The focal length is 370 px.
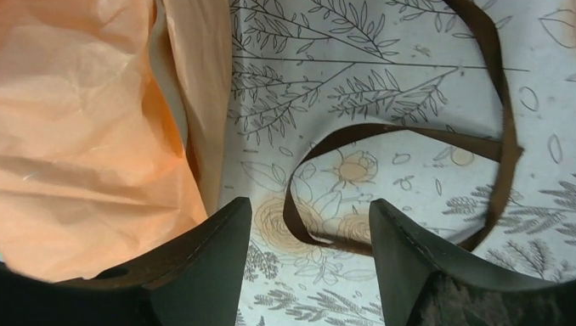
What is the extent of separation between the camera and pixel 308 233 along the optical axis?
20.1 cm

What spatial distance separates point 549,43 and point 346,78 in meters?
0.074

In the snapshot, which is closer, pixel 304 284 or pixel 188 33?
pixel 188 33

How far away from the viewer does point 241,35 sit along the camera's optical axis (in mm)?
157

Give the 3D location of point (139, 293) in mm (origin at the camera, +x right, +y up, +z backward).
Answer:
(-23, -20, -58)

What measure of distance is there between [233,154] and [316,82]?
6.0 cm

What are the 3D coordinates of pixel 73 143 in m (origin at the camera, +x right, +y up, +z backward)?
(-0.079, 0.007, -0.140)

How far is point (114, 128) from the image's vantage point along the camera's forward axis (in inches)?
5.52

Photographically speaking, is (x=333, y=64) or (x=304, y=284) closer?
(x=333, y=64)

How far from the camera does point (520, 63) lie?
128 mm

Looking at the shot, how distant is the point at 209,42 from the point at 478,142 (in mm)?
114

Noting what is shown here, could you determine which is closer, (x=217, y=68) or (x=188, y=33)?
(x=188, y=33)

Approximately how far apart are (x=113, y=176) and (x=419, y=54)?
134 millimetres

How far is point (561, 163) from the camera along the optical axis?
0.140 meters

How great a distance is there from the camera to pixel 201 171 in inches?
6.28

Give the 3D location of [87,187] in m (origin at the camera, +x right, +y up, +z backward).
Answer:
(-0.082, -0.010, -0.156)

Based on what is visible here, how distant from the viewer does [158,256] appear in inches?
3.50

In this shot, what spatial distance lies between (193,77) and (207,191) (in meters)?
0.055

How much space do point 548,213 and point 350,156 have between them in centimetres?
9.0

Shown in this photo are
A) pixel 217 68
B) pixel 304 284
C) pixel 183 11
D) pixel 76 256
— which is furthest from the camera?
pixel 304 284

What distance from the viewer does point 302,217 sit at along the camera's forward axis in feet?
0.647

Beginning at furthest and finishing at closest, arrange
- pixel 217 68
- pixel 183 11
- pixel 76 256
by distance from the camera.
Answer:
pixel 76 256, pixel 217 68, pixel 183 11

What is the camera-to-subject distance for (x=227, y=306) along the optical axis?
11.3 cm
